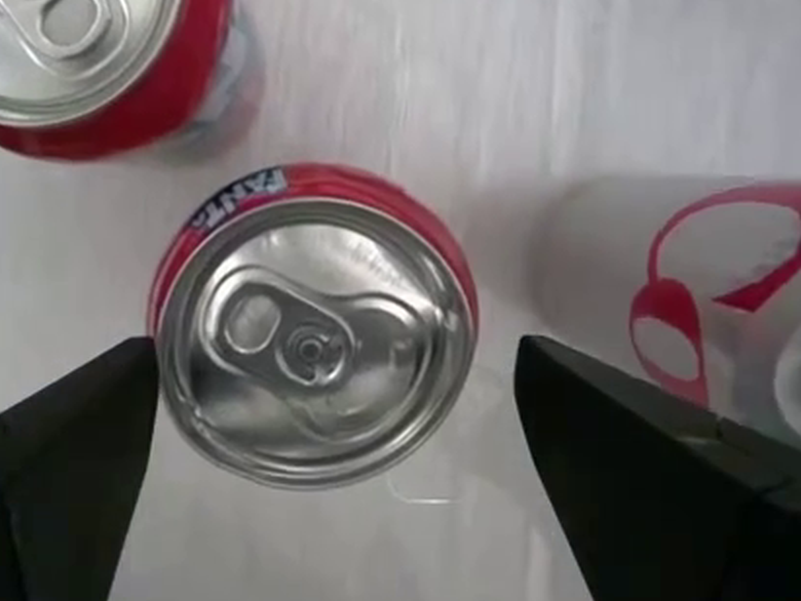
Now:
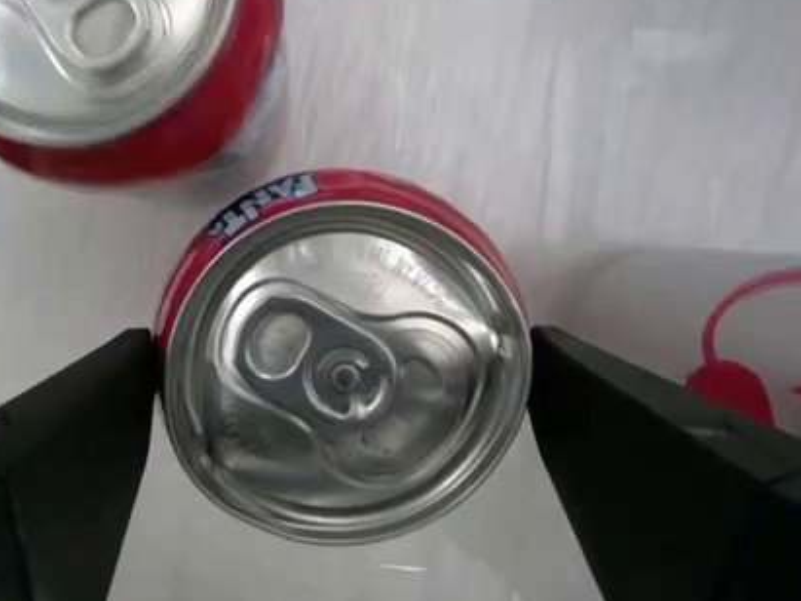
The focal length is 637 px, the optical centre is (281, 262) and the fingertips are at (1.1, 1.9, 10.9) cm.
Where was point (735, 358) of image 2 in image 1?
[673, 275]
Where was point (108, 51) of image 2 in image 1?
[74, 40]
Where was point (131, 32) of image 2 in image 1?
[94, 21]
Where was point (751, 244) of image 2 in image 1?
[712, 167]
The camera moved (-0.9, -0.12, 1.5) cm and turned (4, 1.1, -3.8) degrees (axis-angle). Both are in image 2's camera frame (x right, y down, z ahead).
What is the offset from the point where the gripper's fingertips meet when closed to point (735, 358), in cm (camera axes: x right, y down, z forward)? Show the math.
In image 1: (673, 275)
Lens distortion: small
With the camera's turn undone = (673, 275) rotated by (-4, -1.1, 3.8) degrees = (655, 345)
Shift in x = 655 - 735 = -80 px
Pixels from centre = 655 - 281 = 374 px
Depth = (focal length * move right - pixels from centre * move ahead) / shift = (637 * (-0.9) - 374 * 1.5) / (-80) = (-573.3 - 561) / (-80) = -1134.3 / (-80) = 14.2 cm
Right of the camera ~ 10.3 cm
Down from the camera ~ 2.1 cm
Offset = (right, down, depth) - fingertips = (10.3, 2.1, 14.2) - (1.1, 1.9, 10.9) = (9.2, 0.2, 3.3) cm
Would the fingertips close on that exact spot? no
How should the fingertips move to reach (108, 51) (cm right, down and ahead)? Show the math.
In image 1: (74, 40)
Lens distortion: small
With the camera's turn undone = (74, 40) rotated by (-4, -1.1, 3.8) degrees = (79, 74)
Shift in x = 79 - 108 = -29 px
Pixels from centre = 79 - 281 = -202 px
Depth = (focal length * move right - pixels from centre * move ahead) / shift = (637 * (-0.9) - (-202) * 1.5) / (-29) = (-573.3 - (-303)) / (-29) = -270.3 / (-29) = 9.3 cm
Right of the camera = (x - centre x) * depth / focal length = (108 - 281) * 9.3 / 637 = -2.5 cm
Down from the camera = (y - centre y) * depth / focal length = (51 - 262) * 9.3 / 637 = -3.1 cm
Offset = (right, down, depth) - fingertips = (-2.5, -3.1, 9.3) - (1.1, 1.9, 10.9) = (-3.6, -5.0, -1.6) cm
Would the fingertips close on that exact spot? no
